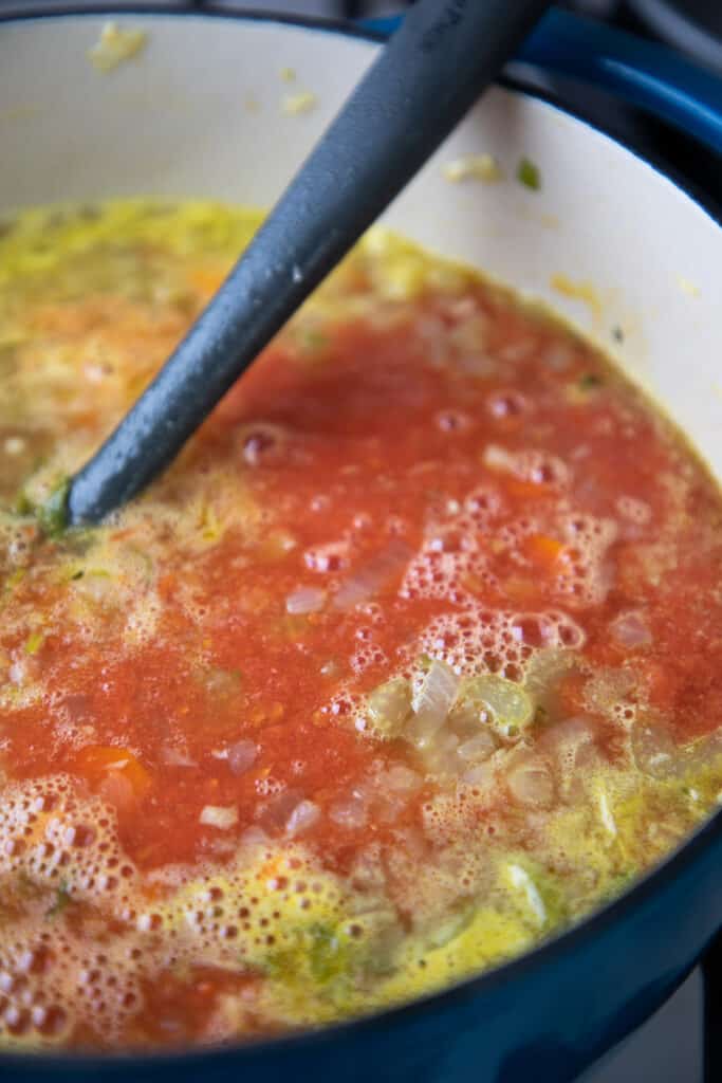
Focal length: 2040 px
I'd like the distance from the camera to the diced onion near (433, 703). Report lengths in cm. Tell me briefly.
Answer:
Roughly 39.8 centimeters from the viewpoint.
I want to know how far the diced carrot near (113, 767) is from the camera. Report lengths in cm. Tell me briefly.
Answer:
I'd say 39.1 centimeters.
How long does the diced onion near (433, 703) measure from end to end, in cm? Tell me briefly.
Answer:
I'd put the diced onion near (433, 703) at 1.7 centimeters.
how long is the diced carrot near (113, 767)
Report lengths in cm. Tell me briefly.
Answer:
Maybe 1.5 centimeters.
